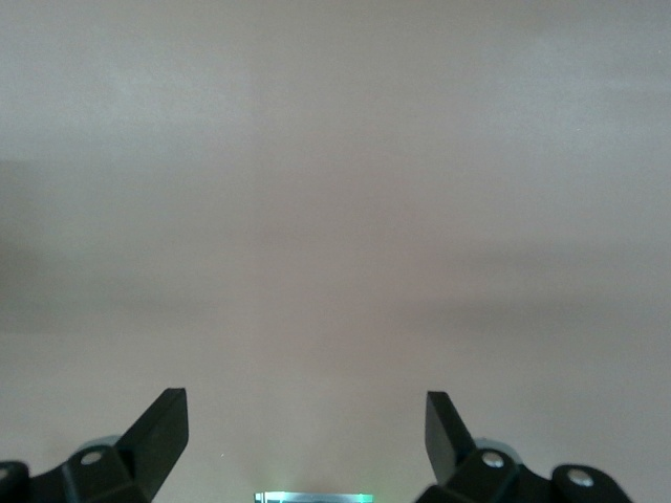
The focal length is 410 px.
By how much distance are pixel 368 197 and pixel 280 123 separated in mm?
150

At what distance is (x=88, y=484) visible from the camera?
9.6 centimetres

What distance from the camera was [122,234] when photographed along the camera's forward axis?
22.07 inches

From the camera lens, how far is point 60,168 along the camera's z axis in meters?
0.540

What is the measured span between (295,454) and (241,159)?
1.513ft

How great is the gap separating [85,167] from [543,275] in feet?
2.115

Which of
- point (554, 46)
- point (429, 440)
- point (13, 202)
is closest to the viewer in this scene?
point (429, 440)

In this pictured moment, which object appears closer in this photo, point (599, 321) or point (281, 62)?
point (281, 62)

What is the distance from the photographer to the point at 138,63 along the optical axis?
507mm

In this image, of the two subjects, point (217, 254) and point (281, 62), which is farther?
point (217, 254)

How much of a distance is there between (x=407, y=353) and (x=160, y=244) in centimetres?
38.5

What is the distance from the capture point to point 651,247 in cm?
55.5

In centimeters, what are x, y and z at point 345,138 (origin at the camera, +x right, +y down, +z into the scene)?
(0.9, -14.8, 52.6)

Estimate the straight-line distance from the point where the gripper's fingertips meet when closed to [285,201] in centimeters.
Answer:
40.8

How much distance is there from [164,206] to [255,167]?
0.138 meters

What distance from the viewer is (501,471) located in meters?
0.099

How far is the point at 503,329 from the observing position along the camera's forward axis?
0.587 metres

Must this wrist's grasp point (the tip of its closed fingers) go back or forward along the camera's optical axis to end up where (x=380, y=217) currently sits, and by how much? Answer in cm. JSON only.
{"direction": "forward", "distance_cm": 38.6}

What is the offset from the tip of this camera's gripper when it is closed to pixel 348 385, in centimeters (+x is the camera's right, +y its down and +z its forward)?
(2.7, 14.0, 44.8)

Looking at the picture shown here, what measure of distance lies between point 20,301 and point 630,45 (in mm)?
890

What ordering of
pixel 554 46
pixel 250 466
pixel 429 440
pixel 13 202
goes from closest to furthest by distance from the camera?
pixel 429 440, pixel 554 46, pixel 13 202, pixel 250 466

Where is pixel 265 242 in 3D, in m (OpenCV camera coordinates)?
(-0.100, -0.015, 0.561)

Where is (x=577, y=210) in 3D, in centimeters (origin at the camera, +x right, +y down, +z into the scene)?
(32.3, -5.8, 54.4)

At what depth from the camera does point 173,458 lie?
13.7 centimetres

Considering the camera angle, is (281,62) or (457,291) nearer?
(281,62)

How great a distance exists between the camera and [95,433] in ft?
2.097

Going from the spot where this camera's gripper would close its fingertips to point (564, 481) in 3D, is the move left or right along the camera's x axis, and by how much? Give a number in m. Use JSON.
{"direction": "right", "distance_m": 0.064}
